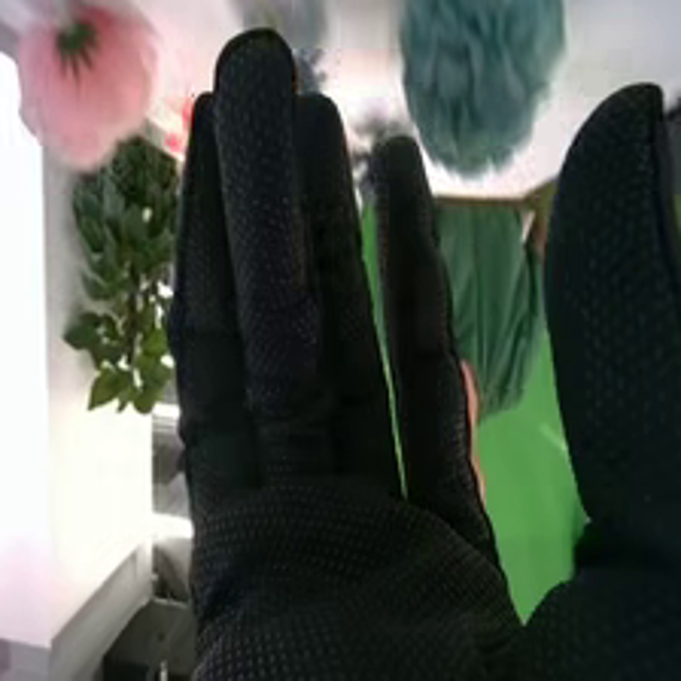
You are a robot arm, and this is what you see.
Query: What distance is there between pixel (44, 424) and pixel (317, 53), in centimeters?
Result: Close to 285.3 cm.
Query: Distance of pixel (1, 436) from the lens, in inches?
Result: Pixel (1, 436) sits about 85.8 in away.
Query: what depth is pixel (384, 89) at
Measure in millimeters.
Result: Close to 161 mm.
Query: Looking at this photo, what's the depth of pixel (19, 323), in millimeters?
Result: 2165 mm, roughly.
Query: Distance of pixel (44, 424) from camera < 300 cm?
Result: Yep.
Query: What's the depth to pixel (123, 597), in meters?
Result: Roughly 2.704 m from the viewpoint.
